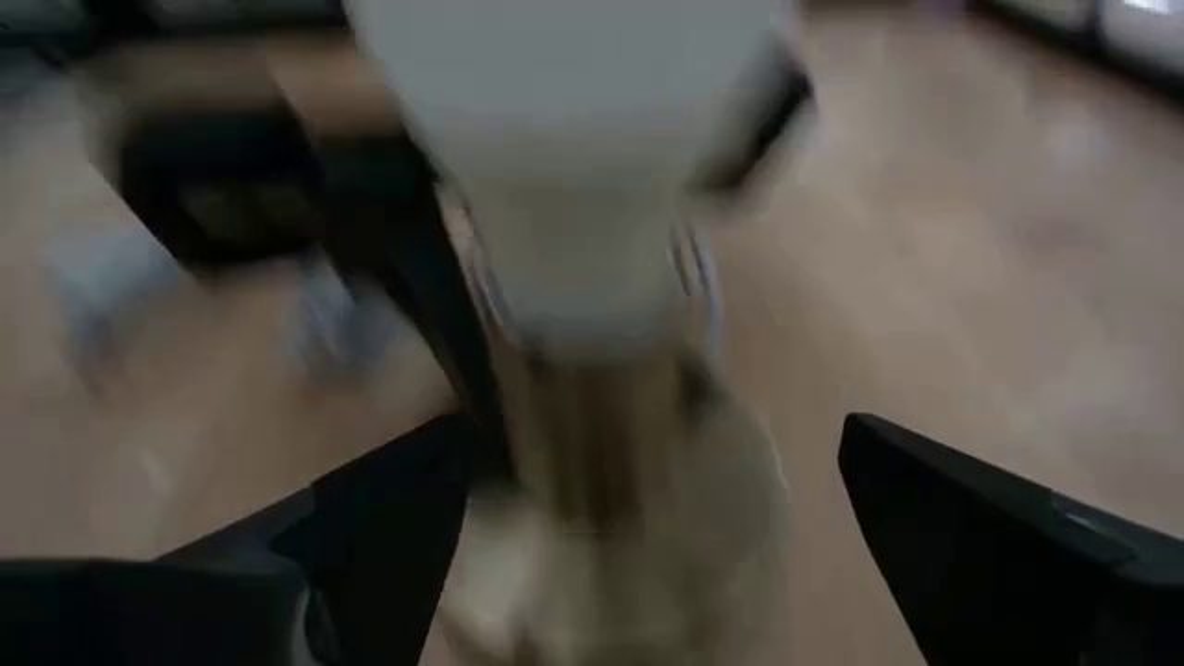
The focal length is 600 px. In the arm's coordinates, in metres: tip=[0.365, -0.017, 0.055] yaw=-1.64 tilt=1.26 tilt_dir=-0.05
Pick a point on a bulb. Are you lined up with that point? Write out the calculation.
Bulb: at (554, 150)
Going straight down, the gripper lands at: (649, 594)
Gap right in the image ≈ -0.014 m
Gap up in the image ≈ -0.002 m
Image right, in the arm's axes = (cos(yaw), sin(yaw)) = (cos(-1.64), sin(-1.64)) = (-0.069, -0.998)
Image up, in the arm's axes = (-sin(yaw), cos(yaw)) = (0.998, -0.069)
Move = gap right × image right + gap up × image up = -0.014 × (-0.069, -0.998) + (-0.002) × (0.998, -0.069) = (-0.001, 0.014) m
New position = tip + move = (0.365, -0.017) + (-0.001, 0.014) = (0.364, -0.003) m
Distance to move = √((-0.001)² + 0.014²) = 0.014 m
Lined up (within 0.02 m)? 0.014 < 0.02, so yes
